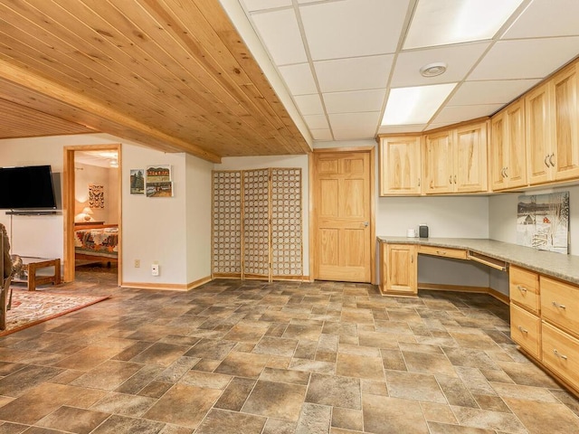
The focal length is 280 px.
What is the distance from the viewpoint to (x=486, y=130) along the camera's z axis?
3.50 metres

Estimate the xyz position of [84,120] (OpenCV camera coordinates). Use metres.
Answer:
(-2.03, -0.96, 2.82)

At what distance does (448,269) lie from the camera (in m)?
4.39

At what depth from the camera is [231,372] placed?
6.97 ft

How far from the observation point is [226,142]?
13.7 feet

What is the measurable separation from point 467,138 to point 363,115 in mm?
1430

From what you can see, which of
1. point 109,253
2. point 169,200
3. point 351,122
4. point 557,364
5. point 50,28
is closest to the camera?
point 50,28

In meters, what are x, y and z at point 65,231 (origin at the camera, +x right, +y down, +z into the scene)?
(-3.81, 0.25, 4.85)

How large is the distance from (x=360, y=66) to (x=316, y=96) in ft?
2.26

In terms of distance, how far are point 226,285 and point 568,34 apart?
4682 millimetres

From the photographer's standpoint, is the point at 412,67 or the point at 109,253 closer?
the point at 412,67

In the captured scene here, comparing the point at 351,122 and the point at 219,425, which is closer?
the point at 219,425

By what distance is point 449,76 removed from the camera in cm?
247

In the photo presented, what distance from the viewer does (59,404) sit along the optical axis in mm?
1756

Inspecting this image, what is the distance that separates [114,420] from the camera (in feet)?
5.29

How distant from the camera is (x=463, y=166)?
12.2 feet

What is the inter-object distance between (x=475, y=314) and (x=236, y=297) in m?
3.02

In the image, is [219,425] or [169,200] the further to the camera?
[169,200]

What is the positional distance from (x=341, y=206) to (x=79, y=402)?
13.2ft

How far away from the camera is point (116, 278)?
17.0ft

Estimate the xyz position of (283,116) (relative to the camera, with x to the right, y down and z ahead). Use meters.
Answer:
(-0.06, -1.08, 3.06)

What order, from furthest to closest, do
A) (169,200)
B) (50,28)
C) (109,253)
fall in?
(109,253), (169,200), (50,28)

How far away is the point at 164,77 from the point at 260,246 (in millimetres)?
3366
